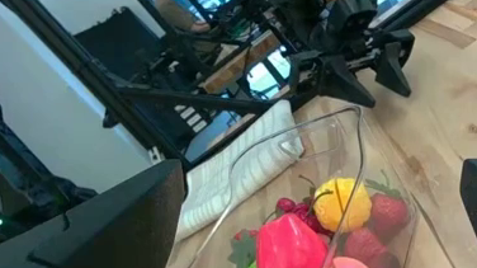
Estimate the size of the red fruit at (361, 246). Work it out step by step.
True size ≈ 2.5 cm
Edges: (352, 231), (369, 259)
Size in the image = √((369 - 352)² + (259 - 231)²) = 33 px
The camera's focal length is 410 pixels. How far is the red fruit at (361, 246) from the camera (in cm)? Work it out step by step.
Distance = focal length · true size / size in the image = 410 · 2.5 / 33 = 31.1 cm
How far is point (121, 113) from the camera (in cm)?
76.2
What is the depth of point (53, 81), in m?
3.762
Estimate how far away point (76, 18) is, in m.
3.947
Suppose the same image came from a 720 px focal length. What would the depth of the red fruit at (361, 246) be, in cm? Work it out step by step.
Distance = focal length · true size / size in the image = 720 · 2.5 / 33 = 54.5 cm
